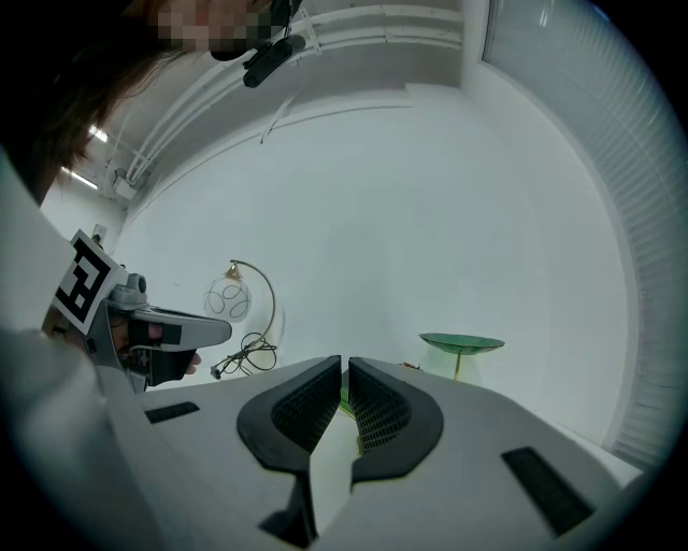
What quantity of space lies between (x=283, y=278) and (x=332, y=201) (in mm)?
321

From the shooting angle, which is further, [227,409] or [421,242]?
[421,242]

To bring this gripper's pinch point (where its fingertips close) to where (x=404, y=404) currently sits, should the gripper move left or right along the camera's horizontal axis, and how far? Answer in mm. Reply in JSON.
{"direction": "right", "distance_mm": 30}

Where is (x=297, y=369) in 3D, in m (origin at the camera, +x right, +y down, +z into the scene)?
(-0.027, 0.051, 0.082)

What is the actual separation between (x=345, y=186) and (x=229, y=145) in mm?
1172

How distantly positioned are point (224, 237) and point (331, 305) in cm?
61.2

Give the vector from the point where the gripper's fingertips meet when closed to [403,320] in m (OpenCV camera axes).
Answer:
(0.166, 0.062, 0.314)

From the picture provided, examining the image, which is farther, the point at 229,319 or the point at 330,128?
the point at 330,128

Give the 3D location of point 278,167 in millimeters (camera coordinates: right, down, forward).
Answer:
(-323, -540, 671)

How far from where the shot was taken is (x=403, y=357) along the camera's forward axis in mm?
398

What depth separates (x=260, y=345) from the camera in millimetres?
431

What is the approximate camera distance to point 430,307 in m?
0.412

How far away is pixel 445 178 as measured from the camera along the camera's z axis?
48.1 centimetres

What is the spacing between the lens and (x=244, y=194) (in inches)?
26.74

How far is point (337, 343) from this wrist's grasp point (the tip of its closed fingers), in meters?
0.363

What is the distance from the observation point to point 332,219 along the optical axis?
535 mm

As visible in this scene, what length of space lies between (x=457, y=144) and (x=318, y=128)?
698 mm

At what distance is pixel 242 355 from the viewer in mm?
375

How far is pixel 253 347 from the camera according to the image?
412 mm

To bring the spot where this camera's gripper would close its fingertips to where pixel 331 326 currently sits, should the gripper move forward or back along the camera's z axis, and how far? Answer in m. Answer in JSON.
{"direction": "forward", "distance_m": 0.351}

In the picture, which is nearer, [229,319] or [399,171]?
[229,319]

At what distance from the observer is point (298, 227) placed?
0.558 meters

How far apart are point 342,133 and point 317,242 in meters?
0.602

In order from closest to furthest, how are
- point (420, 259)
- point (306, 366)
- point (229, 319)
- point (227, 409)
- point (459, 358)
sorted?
point (227, 409) < point (306, 366) < point (459, 358) < point (229, 319) < point (420, 259)

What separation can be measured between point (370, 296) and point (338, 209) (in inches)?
12.56

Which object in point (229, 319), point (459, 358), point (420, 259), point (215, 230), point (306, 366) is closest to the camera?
point (306, 366)

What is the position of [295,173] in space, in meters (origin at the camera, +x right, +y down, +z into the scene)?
(-0.222, -0.462, 0.631)
